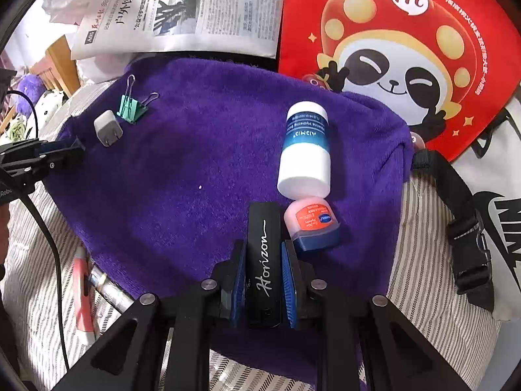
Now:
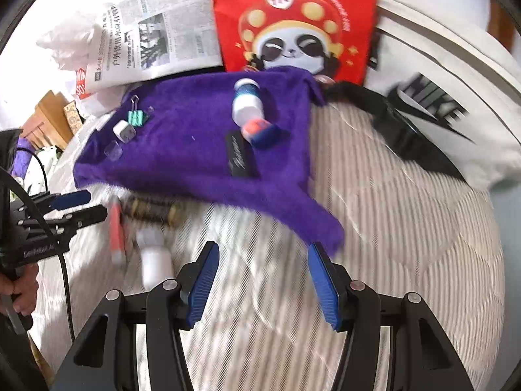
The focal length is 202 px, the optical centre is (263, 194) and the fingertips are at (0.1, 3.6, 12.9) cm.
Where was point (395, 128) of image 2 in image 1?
[474, 260]
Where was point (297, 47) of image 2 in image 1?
[403, 81]
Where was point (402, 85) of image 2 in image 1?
[500, 201]
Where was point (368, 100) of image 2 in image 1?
[454, 192]
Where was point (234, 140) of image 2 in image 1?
[265, 228]
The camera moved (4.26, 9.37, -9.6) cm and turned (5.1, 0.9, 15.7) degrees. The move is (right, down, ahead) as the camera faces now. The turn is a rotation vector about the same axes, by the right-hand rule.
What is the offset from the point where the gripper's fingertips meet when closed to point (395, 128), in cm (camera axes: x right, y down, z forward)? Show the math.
Match in image 1: (474, 260)
Lens distortion: too large to triangulate
Estimated depth ≈ 19.8 cm
Right of the camera ≈ 16.0 cm
Down from the camera ≈ -7.9 cm
Offset = (right, down, depth) - fingertips = (16.0, -7.9, 19.8) - (0.1, 3.6, 12.9) = (15.9, -11.5, 6.9) cm
Between the fingers? no
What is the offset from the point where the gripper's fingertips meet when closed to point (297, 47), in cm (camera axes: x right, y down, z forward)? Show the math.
Match in image 1: (403, 81)
Lens distortion: too large to triangulate
Estimated depth ≈ 23.1 cm
Right of the camera ≈ 4.8 cm
Down from the camera ≈ -20.9 cm
Offset = (right, down, depth) - fingertips = (4.8, -20.9, 23.1) - (0.1, 3.6, 12.9) = (4.7, -24.5, 10.2) cm
Between the fingers? no
